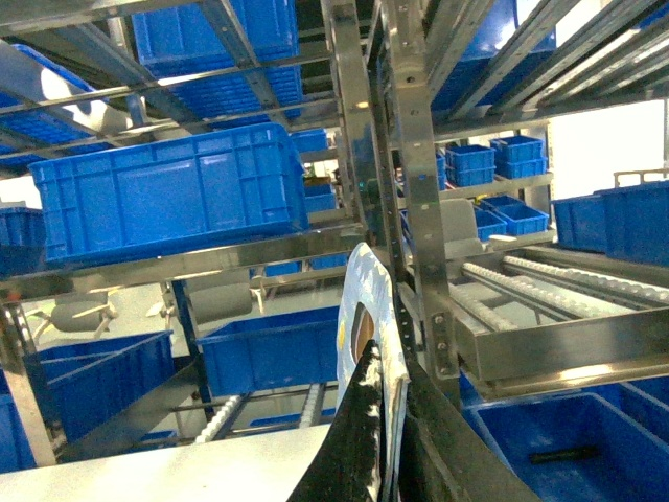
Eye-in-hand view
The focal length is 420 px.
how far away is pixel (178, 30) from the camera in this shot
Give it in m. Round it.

0.82

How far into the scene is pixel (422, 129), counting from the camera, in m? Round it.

0.63

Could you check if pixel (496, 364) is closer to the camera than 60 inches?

Yes

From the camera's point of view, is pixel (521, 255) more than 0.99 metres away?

Yes

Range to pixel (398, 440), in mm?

73

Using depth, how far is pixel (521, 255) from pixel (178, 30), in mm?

1212

